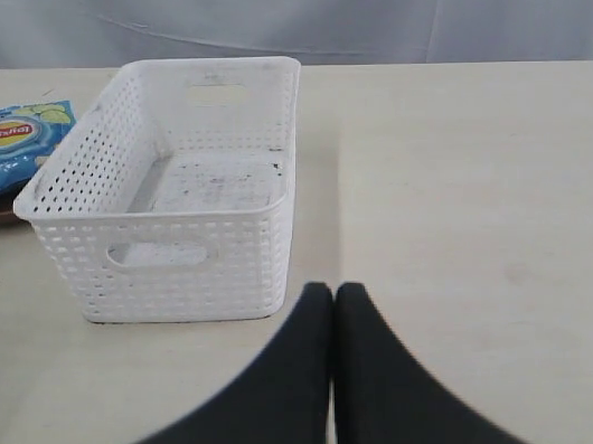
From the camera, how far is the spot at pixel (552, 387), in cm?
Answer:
approx. 30.2 cm
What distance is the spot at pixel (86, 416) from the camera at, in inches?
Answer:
approx. 12.0 in
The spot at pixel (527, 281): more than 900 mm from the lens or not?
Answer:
no
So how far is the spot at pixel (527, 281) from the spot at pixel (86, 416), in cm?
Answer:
approx. 27.8 cm
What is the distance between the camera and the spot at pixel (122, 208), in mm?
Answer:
approx. 439 mm
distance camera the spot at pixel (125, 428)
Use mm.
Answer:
approx. 298 mm
